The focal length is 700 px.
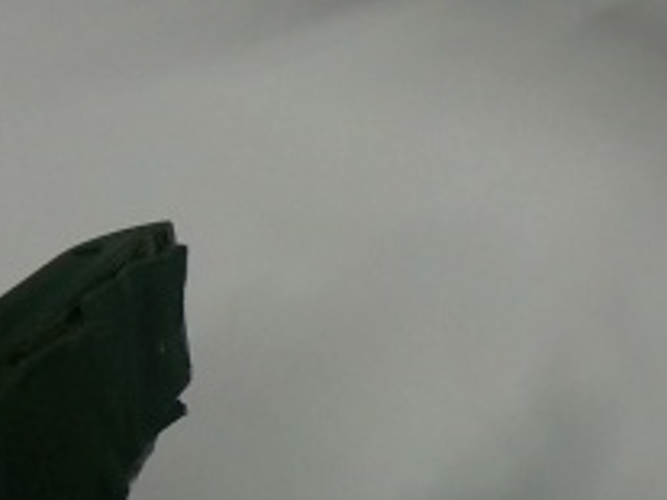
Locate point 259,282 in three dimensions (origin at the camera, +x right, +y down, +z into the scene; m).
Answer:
(-0.018, 0.008, 0.186)

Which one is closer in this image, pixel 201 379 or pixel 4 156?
pixel 201 379

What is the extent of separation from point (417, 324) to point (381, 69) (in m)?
0.11

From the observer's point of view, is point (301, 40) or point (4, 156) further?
point (301, 40)

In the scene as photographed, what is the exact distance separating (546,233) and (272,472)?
0.11 m

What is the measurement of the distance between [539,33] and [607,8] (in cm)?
5.3

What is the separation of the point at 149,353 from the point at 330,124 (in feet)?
0.51

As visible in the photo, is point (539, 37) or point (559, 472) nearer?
point (559, 472)

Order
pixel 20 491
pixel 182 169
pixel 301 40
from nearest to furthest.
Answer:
pixel 20 491, pixel 182 169, pixel 301 40

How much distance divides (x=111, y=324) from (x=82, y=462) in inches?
0.54

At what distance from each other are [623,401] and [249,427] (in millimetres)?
94

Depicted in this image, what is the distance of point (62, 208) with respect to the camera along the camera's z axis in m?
0.19

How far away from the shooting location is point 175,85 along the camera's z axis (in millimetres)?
231

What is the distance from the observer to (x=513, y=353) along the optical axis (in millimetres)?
180

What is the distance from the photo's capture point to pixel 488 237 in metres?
0.21

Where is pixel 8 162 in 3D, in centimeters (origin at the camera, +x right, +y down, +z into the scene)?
(-8.5, -2.3, 20.2)

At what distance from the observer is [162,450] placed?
0.510 feet

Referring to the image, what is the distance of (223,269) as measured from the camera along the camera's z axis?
0.19 metres

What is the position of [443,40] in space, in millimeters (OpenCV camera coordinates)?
(44, -83, 272)

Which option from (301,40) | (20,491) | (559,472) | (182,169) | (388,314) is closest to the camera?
(20,491)

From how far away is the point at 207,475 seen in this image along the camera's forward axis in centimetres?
15.3

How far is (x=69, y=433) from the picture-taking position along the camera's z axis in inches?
2.78

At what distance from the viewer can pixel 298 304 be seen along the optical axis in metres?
0.18
